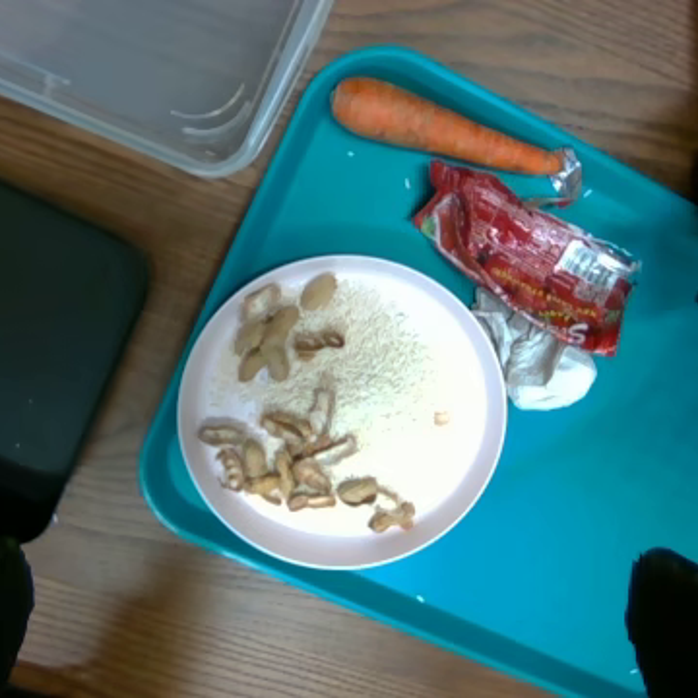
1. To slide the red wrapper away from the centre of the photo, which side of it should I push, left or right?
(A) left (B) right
A
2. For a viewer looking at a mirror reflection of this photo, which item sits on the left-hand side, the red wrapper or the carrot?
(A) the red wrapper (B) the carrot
A
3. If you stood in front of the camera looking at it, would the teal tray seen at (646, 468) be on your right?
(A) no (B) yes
A
